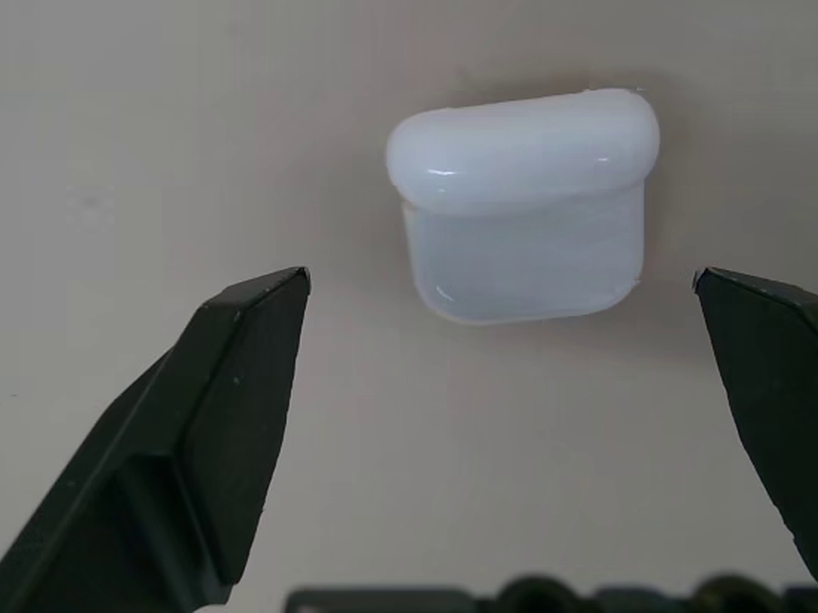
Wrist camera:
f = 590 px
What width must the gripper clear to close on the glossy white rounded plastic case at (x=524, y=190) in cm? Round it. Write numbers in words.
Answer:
five centimetres
